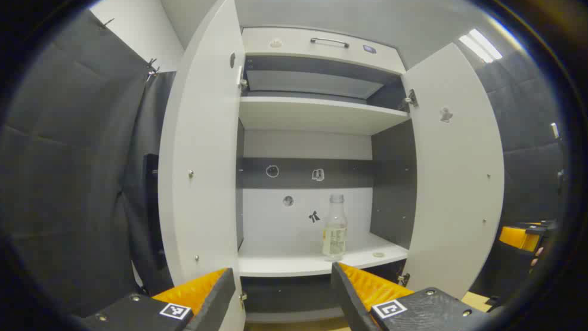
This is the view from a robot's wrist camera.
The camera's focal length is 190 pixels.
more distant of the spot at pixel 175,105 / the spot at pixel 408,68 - the spot at pixel 408,68
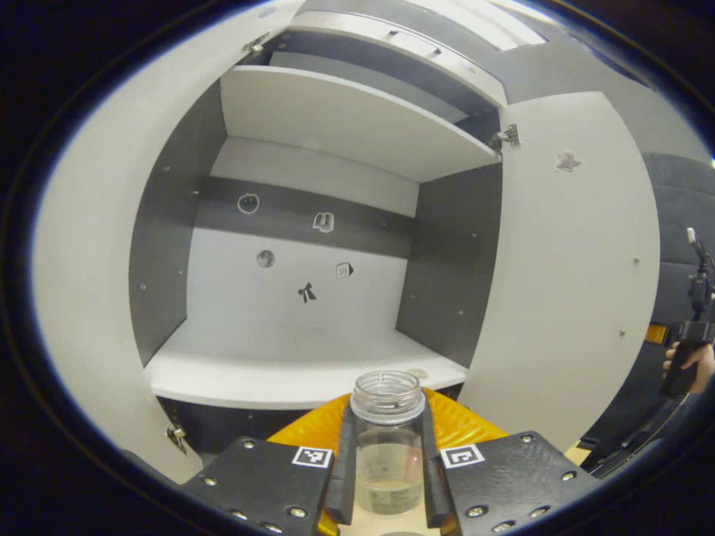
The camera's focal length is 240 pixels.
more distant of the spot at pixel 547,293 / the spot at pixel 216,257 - the spot at pixel 216,257
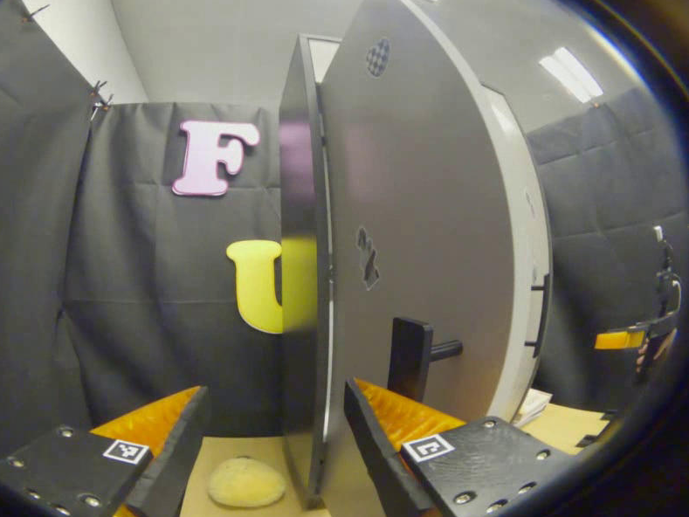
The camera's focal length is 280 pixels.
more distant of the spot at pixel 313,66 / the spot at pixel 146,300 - the spot at pixel 146,300
